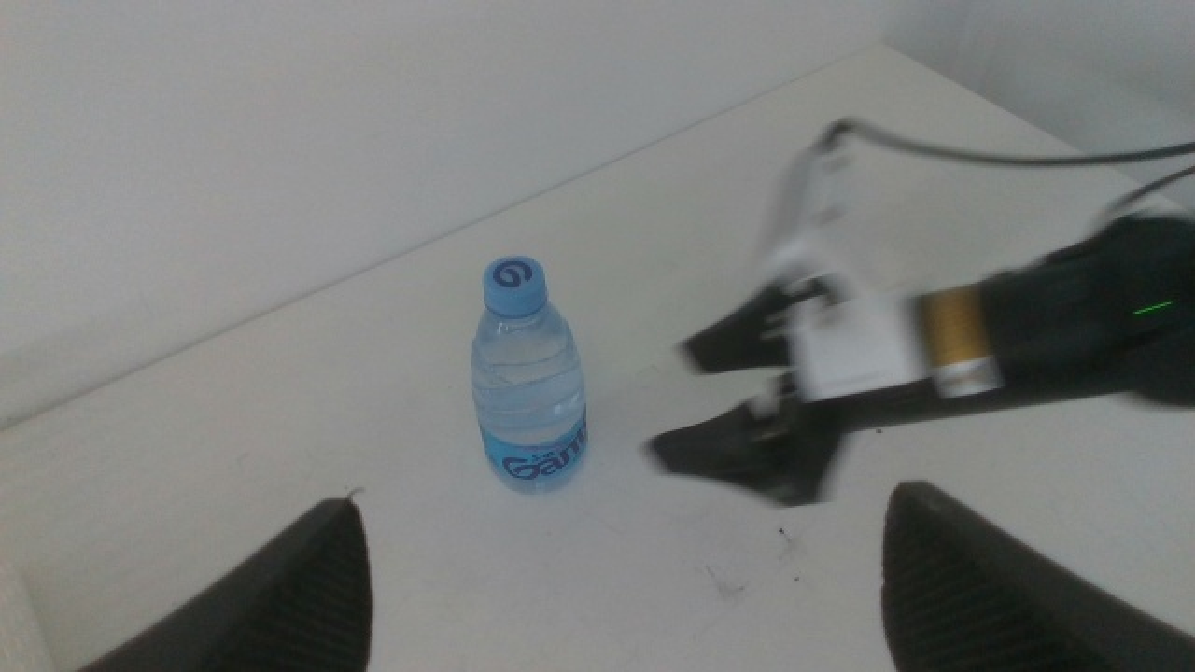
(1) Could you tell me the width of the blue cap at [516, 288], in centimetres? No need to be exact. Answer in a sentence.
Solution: The blue cap at [516, 288] has a width of 3 cm.
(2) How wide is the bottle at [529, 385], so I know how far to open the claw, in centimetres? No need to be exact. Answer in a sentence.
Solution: The breadth of the bottle at [529, 385] is about 6 cm.
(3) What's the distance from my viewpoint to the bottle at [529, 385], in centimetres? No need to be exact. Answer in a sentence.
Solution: The bottle at [529, 385] appears at a camera distance of 45 cm.
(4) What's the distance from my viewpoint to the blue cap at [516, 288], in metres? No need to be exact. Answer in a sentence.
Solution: From the lens, the blue cap at [516, 288] is about 0.41 m away.
